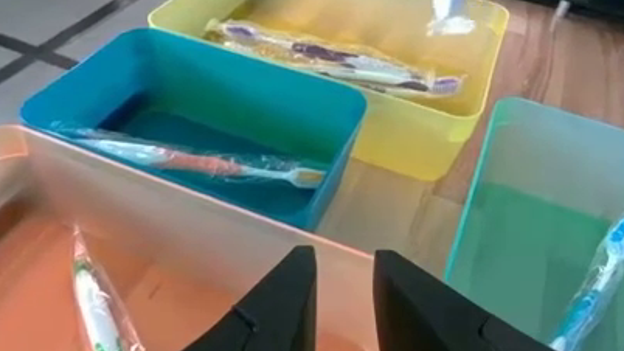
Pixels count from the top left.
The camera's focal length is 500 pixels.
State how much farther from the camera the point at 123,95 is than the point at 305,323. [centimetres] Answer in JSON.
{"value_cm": 30.9}
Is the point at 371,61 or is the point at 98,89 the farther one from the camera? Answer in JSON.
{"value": "point at 371,61"}
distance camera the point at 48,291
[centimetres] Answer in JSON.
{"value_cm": 28.5}
